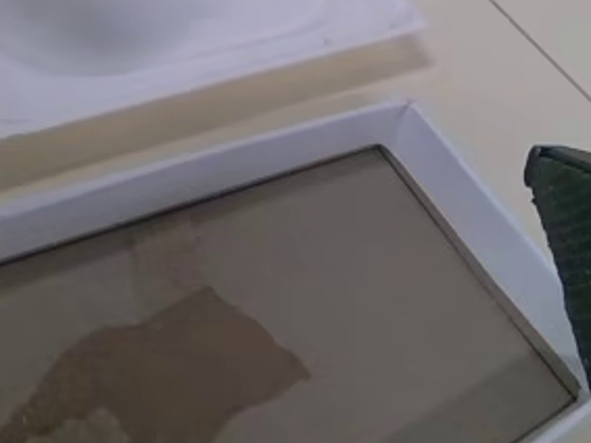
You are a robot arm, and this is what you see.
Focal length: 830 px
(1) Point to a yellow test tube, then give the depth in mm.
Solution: I can't see the yellow test tube here.
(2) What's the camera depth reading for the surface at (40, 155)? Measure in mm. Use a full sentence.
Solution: From where the picture was taken, the surface at (40, 155) is about 208 mm away.
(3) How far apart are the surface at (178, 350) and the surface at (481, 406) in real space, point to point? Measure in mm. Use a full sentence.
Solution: The surface at (178, 350) and the surface at (481, 406) sit about 79 mm from each other.
